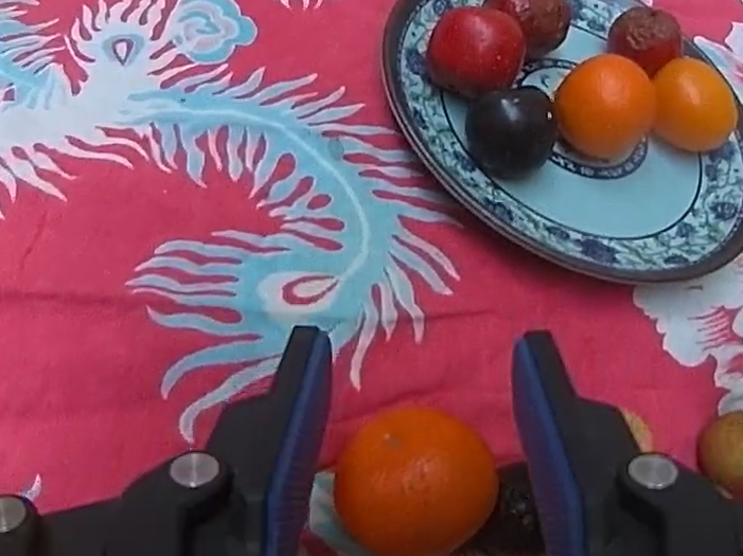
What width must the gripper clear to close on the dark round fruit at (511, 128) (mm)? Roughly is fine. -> 27
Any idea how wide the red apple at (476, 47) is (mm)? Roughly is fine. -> 30
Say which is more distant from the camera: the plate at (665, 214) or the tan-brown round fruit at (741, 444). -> plate
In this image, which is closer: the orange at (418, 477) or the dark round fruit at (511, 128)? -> orange
